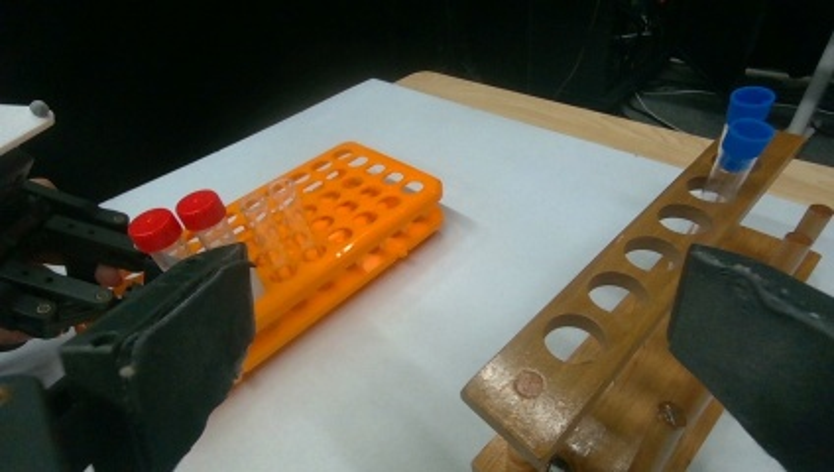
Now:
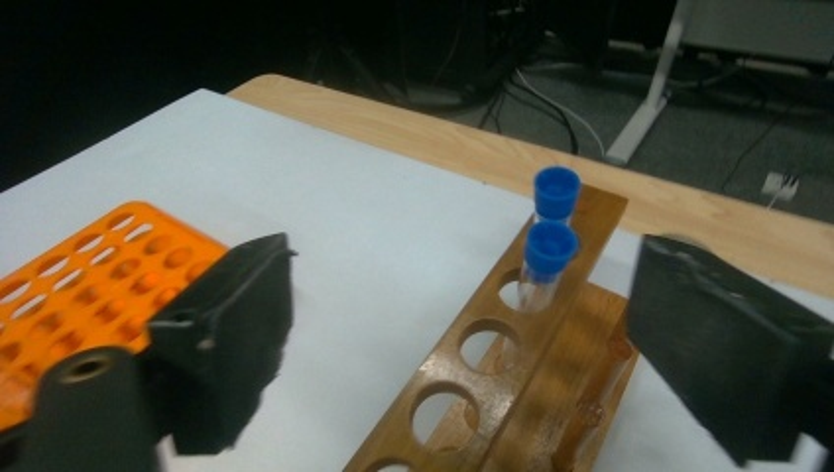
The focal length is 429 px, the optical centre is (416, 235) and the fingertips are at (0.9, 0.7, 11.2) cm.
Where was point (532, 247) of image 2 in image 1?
[734, 133]
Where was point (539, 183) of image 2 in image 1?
[737, 97]
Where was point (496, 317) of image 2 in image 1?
[688, 203]
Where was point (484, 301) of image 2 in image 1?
[675, 194]
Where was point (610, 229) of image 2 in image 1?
[787, 156]
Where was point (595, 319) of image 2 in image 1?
[756, 254]
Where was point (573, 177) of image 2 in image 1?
[767, 95]
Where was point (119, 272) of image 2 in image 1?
[349, 183]
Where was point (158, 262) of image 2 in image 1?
[377, 180]
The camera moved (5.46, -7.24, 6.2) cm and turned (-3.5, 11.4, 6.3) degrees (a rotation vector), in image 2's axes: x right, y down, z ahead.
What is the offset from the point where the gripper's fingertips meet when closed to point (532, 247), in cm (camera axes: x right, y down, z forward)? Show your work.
In image 1: (734, 133)
Lens distortion: small
Without the rotation = (734, 133) rotated by (3.5, -11.4, -6.3) degrees = (609, 91)
Parallax in y = 91 − 247 = -156 px
Pixels from centre = 91 − 235 = -144 px
Depth = (focal length × move down − pixels from centre × move ahead) ÷ parallax = (429 × (-7.24) − (-144) × 6.2) ÷ (-156) = (-3105.96 − (-892.8)) ÷ (-156) = -2213.16 ÷ (-156) = 14.2 cm
Right of the camera = (x − centre x) × depth ÷ focal length = (532 − 416) × 14.2 ÷ 429 = 3.8 cm
Down from the camera = (y − centre y) × depth ÷ focal length = (247 − 235) × 14.2 ÷ 429 = 0.4 cm
Offset = (right, down, depth) − fingertips = (3.8, 0.4, 14.2) − (0.9, 0.7, 11.2) = (2.9, -0.3, 3.0) cm
Would closing now pinch that exact spot? no
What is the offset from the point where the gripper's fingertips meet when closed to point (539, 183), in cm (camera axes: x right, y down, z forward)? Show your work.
In image 1: (737, 97)
Lens distortion: small
Without the rotation = (737, 97) rotated by (3.5, -11.4, -6.3) degrees = (609, 58)
Parallax in y = 58 − 183 = -125 px
Pixels from centre = 58 − 235 = -177 px
Depth = (focal length × move down − pixels from centre × move ahead) ÷ parallax = (429 × (-7.24) − (-177) × 6.2) ÷ (-125) = (-3105.96 − (-1097.4)) ÷ (-125) = -2008.56 ÷ (-125) = 16.1 cm
Right of the camera = (x − centre x) × depth ÷ focal length = (539 − 416) × 16.1 ÷ 429 = 4.6 cm
Down from the camera = (y − centre y) × depth ÷ focal length = (183 − 235) × 16.1 ÷ 429 = -2.0 cm
Offset = (right, down, depth) − fingertips = (4.6, -2.0, 16.1) − (0.9, 0.7, 11.2) = (3.7, -2.7, 4.9) cm
Would closing now pinch that exact spot? no
